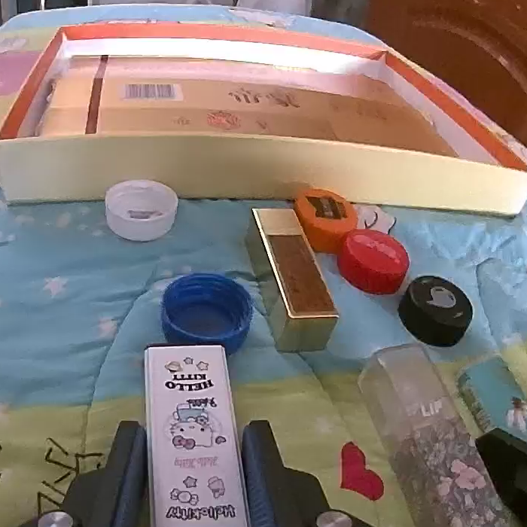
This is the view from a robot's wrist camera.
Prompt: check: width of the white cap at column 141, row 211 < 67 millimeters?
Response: yes

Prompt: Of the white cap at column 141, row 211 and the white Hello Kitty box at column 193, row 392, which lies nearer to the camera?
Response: the white Hello Kitty box

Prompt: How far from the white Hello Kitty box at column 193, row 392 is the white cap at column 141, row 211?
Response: 9.6 centimeters

